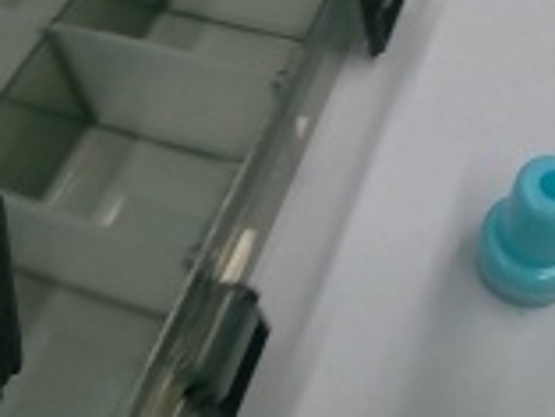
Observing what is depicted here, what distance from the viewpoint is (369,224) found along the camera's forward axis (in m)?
0.207

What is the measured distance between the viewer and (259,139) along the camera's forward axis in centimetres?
17.3

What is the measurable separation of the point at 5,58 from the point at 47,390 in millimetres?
92

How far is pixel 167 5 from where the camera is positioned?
24.7cm

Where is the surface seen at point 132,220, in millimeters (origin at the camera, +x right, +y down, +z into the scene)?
(-39, 3, 212)

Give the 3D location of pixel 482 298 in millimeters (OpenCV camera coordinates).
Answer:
(52, 23, 193)

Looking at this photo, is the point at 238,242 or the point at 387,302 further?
the point at 387,302

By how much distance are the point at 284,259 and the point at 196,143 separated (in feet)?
0.138

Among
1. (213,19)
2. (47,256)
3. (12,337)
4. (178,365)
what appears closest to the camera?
(12,337)

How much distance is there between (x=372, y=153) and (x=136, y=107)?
0.221ft

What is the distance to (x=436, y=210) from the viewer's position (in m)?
0.207

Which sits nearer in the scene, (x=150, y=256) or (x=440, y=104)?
(x=150, y=256)

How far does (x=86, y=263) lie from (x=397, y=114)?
0.323 feet

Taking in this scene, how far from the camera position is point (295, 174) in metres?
0.208

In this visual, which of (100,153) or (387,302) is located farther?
(100,153)

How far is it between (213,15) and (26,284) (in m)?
0.101

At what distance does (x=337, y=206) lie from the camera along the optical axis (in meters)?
0.210

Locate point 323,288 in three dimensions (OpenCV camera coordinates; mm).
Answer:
(12, 20, 199)

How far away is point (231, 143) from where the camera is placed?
0.684 feet

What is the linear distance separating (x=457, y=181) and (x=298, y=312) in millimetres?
58

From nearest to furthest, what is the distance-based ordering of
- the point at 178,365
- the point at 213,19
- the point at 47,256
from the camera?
the point at 178,365
the point at 47,256
the point at 213,19

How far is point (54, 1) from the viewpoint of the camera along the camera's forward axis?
0.848 feet

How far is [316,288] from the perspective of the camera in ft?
0.652
